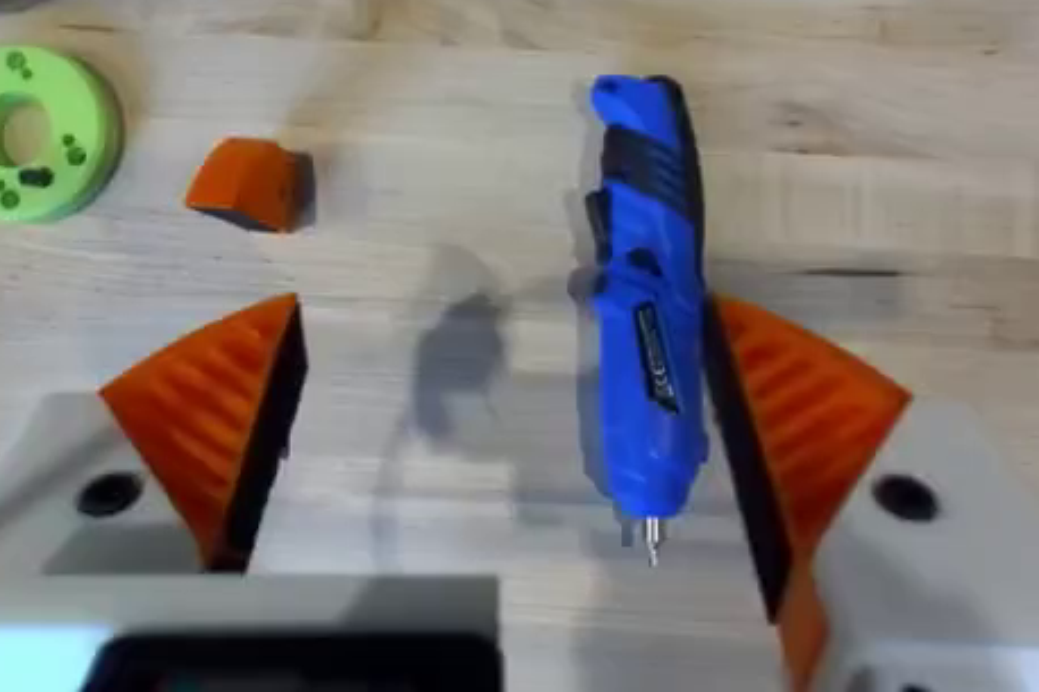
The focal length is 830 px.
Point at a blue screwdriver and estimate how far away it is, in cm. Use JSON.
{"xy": [645, 205], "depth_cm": 37.8}
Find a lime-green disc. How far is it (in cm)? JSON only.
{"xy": [35, 191], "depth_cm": 40.3}
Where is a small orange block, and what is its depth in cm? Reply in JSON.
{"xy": [246, 189], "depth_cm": 34.8}
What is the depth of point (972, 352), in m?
0.407
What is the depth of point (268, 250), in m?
0.418
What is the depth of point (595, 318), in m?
0.412
